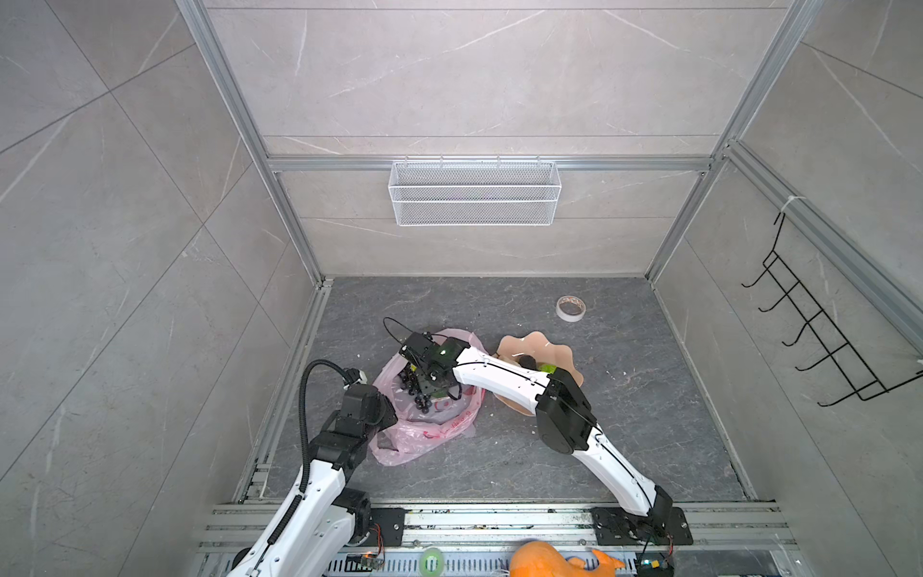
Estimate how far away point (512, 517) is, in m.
0.774
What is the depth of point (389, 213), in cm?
91.9
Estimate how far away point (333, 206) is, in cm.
105.2
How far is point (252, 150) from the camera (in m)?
0.880
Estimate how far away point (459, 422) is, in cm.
85.4
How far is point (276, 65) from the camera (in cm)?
76.9
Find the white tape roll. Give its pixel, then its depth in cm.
(560, 315), 110.9 cm
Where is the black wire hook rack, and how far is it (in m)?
(783, 274), 0.757 m
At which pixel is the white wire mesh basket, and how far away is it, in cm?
(420, 200), 89.4 cm
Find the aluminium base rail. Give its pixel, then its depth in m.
(226, 529), 0.763 m
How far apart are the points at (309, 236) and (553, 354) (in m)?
0.851
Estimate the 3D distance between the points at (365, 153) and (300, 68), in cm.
21.5
